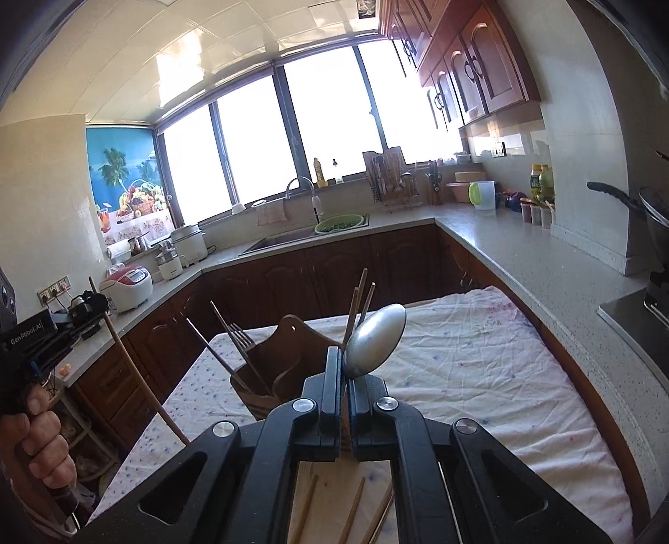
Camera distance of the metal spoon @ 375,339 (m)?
~0.099 m
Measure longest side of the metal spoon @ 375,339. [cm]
~3.6 cm
